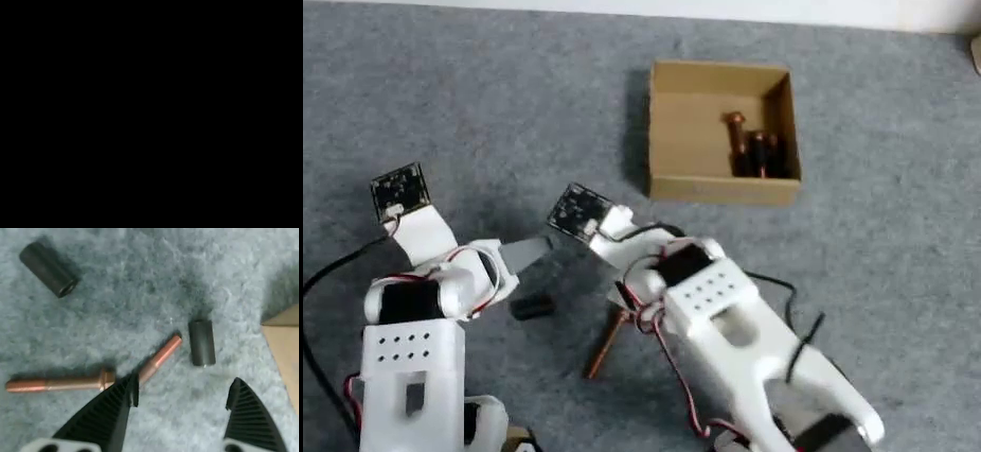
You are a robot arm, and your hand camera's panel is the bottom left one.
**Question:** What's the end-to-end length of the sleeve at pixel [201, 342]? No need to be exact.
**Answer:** 4 centimeters

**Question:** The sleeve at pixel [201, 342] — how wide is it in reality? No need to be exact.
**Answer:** 2 centimeters

